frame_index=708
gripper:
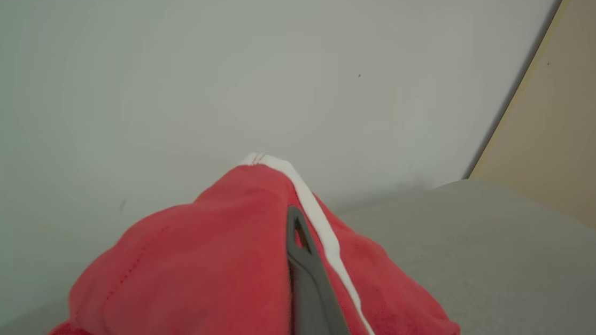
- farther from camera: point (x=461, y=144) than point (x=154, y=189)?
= Yes
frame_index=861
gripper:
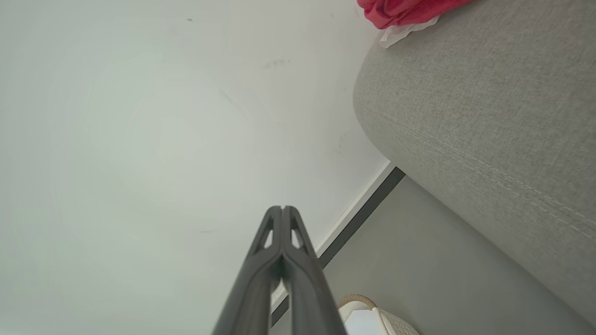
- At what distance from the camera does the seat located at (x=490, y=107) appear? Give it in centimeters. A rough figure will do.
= 20
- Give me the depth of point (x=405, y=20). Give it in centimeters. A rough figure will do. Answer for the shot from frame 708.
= 43
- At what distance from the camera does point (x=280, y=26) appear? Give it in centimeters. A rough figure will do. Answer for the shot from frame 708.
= 32
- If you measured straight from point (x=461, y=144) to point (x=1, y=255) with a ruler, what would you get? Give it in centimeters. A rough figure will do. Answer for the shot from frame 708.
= 96
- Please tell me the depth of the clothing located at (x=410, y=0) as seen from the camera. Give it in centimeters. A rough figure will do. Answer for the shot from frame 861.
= 25
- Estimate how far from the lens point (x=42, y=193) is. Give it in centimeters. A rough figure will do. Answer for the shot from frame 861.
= 53
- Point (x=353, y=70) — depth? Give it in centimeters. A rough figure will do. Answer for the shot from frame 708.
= 42
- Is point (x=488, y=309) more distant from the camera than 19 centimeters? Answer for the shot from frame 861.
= Yes
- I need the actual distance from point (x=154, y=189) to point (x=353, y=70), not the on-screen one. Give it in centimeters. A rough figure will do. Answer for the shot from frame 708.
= 33
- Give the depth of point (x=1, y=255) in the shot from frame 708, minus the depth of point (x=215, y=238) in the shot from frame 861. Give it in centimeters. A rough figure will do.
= -41
